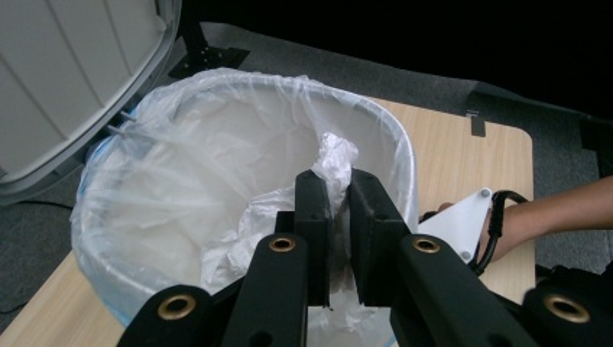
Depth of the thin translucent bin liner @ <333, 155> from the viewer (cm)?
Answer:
Estimated at 12.0 centimeters.
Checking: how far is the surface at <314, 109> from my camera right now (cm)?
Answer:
It's 26.3 centimeters away.
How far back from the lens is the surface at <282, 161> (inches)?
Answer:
It's 13.1 inches away.
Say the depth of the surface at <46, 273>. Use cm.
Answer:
Depth: 115.2 centimeters.
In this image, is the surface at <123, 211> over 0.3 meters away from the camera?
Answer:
no
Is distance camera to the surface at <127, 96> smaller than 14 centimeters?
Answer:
no
